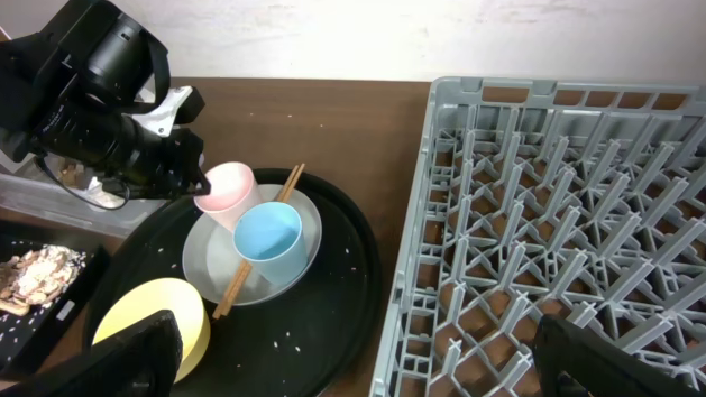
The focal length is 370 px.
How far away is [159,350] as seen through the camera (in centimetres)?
8.6

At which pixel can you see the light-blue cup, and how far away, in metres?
[268, 239], 0.438 metres

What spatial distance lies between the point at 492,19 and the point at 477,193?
0.31m

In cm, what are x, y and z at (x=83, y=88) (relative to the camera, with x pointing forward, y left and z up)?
(27.4, 20.5, 8.4)

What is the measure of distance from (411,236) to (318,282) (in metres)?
0.15

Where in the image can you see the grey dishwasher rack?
[558,221]

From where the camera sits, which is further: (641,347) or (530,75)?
(530,75)

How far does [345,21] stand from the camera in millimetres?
649

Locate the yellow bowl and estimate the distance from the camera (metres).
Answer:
(162, 297), 0.425 metres

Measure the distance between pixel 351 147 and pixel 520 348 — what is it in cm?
38.1

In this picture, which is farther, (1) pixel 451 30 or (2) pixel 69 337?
(1) pixel 451 30

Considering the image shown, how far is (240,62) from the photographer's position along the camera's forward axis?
76.8 cm

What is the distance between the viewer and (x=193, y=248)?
0.49m

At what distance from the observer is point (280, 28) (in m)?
0.69

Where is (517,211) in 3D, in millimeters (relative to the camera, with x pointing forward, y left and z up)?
(382, -173, -14)

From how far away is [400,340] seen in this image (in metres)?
0.37

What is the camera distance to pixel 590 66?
0.61 m

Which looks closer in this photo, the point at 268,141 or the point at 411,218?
the point at 411,218

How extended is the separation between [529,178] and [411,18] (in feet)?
1.10

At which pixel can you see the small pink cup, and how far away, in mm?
(225, 188), 454 mm

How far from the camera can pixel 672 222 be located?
1.422 feet
